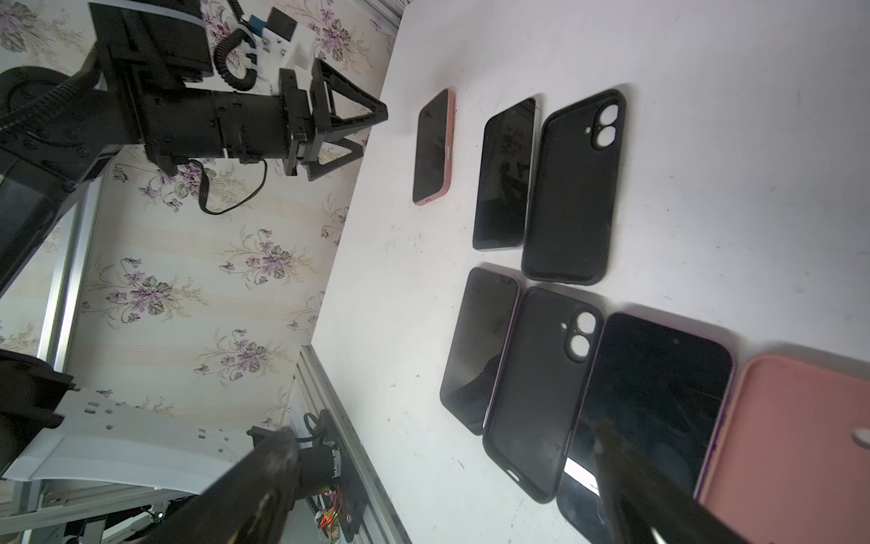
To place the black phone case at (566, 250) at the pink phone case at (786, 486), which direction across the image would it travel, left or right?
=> right
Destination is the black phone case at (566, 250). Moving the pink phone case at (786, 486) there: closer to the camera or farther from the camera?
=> farther
